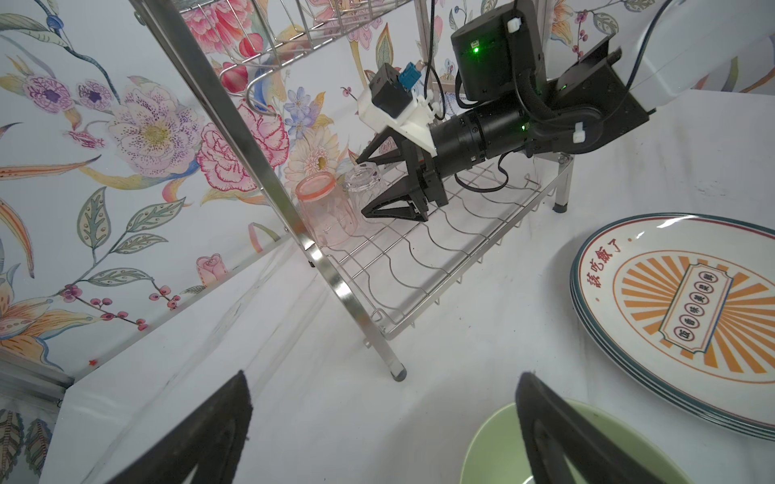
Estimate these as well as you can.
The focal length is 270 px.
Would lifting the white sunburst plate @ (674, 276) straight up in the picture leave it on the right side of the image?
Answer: yes
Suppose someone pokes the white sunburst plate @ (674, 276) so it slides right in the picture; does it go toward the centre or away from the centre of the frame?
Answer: away from the centre
